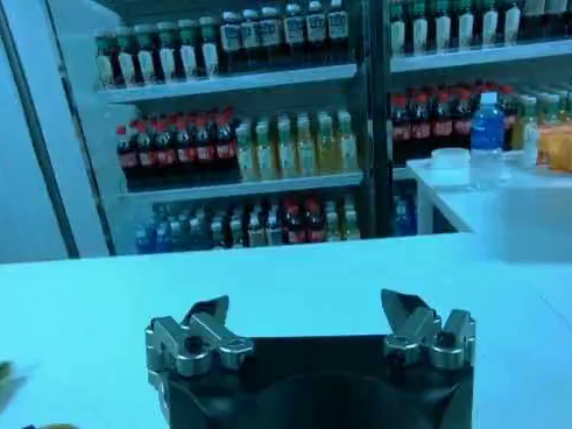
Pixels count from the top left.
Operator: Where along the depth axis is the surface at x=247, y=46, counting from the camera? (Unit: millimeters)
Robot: 1292 mm
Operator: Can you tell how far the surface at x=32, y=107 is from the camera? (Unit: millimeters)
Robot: 1938 mm
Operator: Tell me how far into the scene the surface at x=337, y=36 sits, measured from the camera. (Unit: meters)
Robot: 1.271 m
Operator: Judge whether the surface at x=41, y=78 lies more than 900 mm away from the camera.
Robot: yes
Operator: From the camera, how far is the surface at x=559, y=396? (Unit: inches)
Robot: 11.9 in
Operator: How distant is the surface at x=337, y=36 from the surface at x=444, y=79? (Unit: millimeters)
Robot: 494 mm
